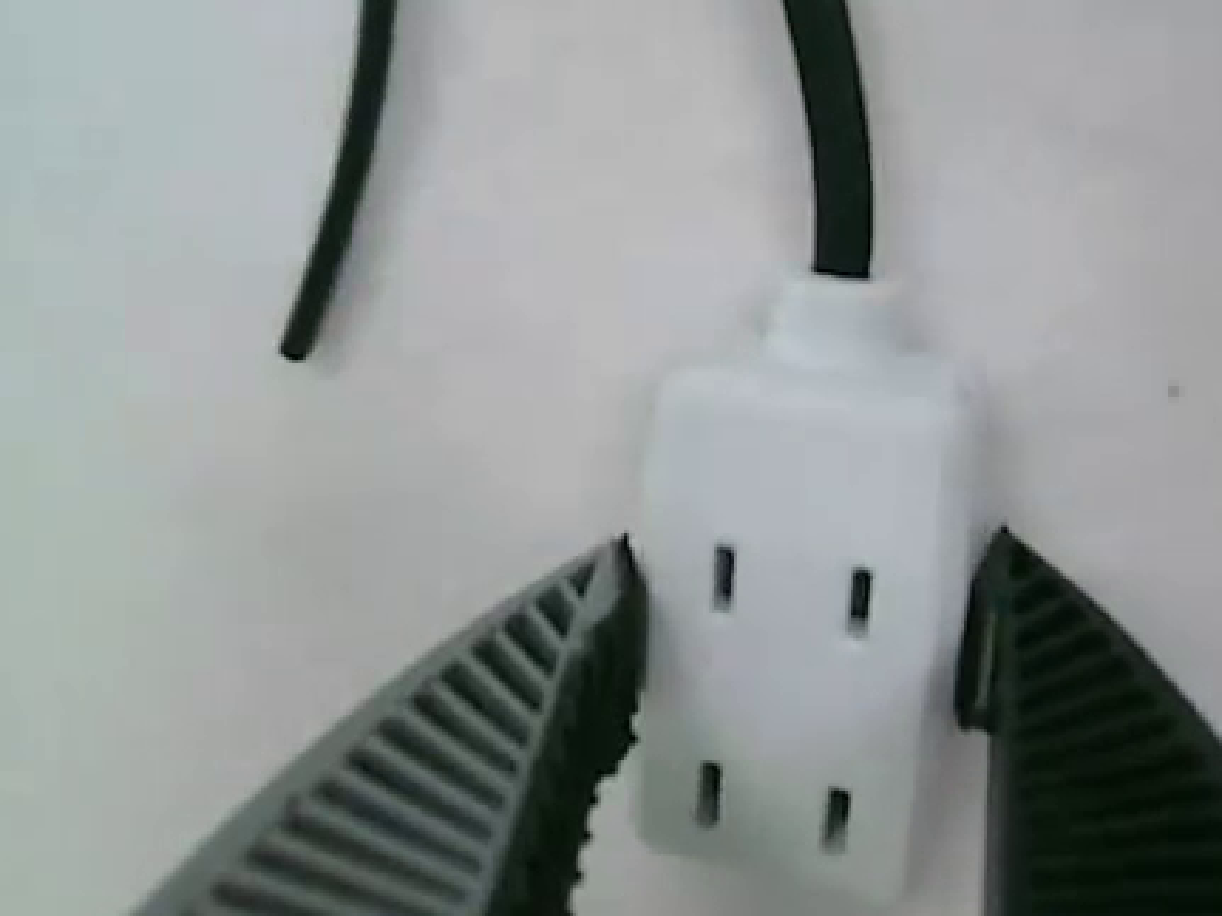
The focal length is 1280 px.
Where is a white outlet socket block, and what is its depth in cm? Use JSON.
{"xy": [806, 650], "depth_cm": 11.0}
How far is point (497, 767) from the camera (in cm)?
9.5
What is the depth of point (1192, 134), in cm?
10.5
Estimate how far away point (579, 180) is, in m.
0.117
